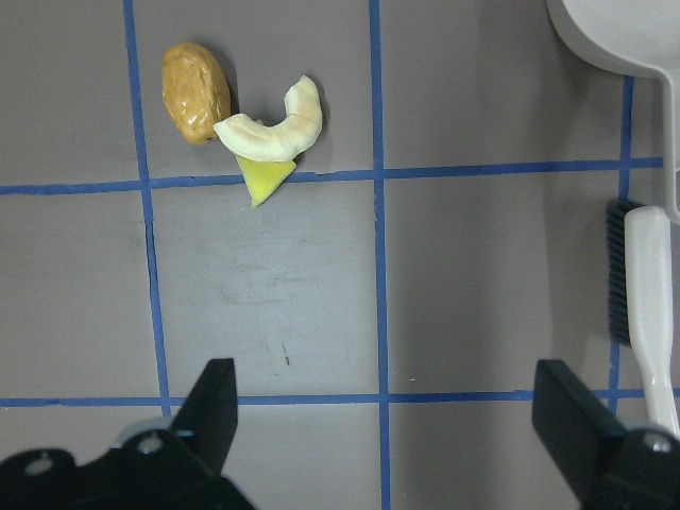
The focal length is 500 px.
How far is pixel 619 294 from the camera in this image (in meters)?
0.501

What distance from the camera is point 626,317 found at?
19.83 inches

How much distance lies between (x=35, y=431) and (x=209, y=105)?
16.31 inches

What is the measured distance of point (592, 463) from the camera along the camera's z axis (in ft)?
0.364

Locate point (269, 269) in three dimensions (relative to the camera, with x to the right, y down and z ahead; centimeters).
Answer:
(-8.2, 1.6, 51.4)

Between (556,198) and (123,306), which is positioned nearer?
(556,198)

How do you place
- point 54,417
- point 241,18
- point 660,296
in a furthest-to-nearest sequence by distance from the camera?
1. point 54,417
2. point 241,18
3. point 660,296

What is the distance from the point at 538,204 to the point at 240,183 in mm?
298

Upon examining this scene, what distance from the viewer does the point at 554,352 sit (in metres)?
0.513

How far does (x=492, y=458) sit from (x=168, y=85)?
1.623 feet

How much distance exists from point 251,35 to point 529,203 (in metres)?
0.318

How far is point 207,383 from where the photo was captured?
129 mm

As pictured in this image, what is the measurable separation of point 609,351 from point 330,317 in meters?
0.289

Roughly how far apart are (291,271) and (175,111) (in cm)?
18.8

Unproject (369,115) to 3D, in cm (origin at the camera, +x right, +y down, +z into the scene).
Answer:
(2.0, -13.6, 48.7)

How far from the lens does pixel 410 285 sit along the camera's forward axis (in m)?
0.510

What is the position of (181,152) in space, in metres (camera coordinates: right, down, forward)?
(-0.169, -0.102, 0.501)

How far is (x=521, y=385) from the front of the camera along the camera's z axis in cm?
52.0

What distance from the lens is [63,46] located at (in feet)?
1.610

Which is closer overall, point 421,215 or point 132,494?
point 132,494

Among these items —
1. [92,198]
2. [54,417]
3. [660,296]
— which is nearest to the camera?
[660,296]

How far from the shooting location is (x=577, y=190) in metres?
0.490

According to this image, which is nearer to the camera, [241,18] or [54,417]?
[241,18]
